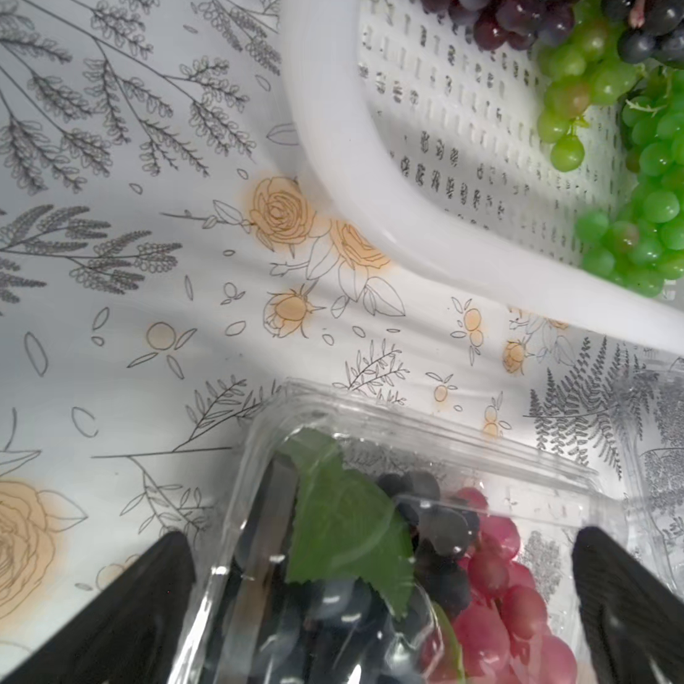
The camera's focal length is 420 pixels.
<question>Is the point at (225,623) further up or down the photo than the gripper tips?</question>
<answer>down</answer>
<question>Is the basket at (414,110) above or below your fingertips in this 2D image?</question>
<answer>above</answer>
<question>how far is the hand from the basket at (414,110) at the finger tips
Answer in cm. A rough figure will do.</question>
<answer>18cm</answer>
